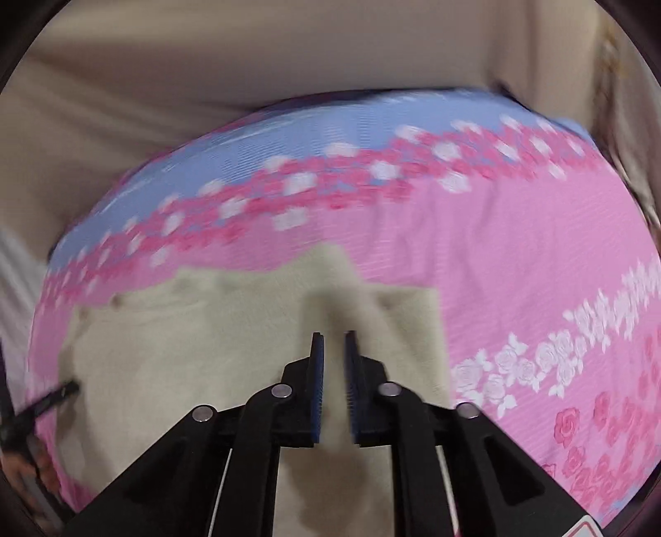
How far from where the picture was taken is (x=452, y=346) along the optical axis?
166mm

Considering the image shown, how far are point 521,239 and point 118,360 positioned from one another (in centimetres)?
43.1

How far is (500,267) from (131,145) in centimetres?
72.4

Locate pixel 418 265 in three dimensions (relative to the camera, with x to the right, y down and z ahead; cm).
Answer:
(7.1, -1.0, 20.4)

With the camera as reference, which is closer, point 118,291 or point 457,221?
point 457,221

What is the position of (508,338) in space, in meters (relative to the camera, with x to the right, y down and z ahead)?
(0.134, 0.046, 0.157)

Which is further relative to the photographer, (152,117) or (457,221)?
(152,117)

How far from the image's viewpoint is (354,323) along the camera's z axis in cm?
16.5

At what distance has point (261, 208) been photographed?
274mm

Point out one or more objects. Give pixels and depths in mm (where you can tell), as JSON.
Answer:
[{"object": "sheet", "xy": [516, 247], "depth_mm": 190}, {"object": "red-edged sticker", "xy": [588, 528]}, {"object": "sweater", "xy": [186, 351], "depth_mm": 191}]

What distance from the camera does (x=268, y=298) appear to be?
199mm

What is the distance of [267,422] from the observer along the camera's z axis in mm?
64

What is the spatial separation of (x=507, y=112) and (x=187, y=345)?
530mm

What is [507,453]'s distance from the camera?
45 mm

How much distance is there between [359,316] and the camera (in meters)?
0.166

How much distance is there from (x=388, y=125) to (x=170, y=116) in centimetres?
43.7

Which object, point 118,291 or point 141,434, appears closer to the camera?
point 141,434

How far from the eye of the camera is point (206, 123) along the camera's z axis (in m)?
0.429
